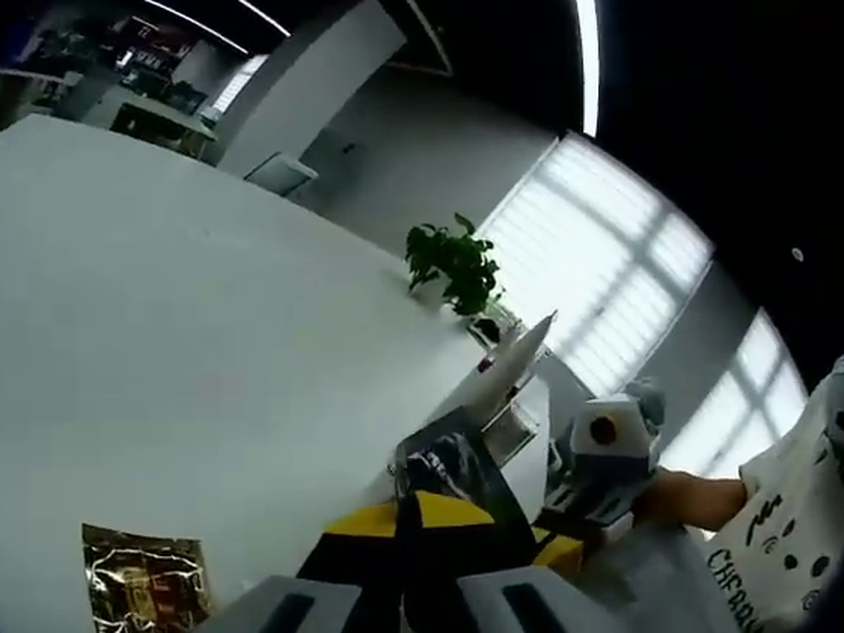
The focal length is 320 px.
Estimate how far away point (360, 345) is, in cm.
45.0
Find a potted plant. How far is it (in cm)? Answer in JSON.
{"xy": [445, 258], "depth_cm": 102.6}
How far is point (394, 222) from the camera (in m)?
2.783
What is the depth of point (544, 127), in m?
2.233
